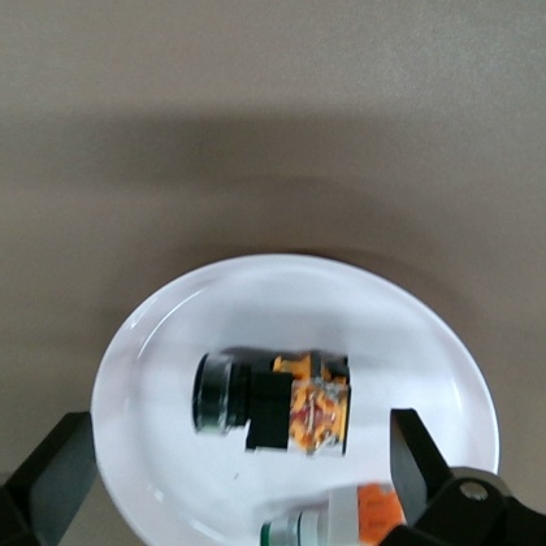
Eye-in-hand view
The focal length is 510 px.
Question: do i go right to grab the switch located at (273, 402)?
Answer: yes

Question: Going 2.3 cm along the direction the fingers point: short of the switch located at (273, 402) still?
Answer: yes

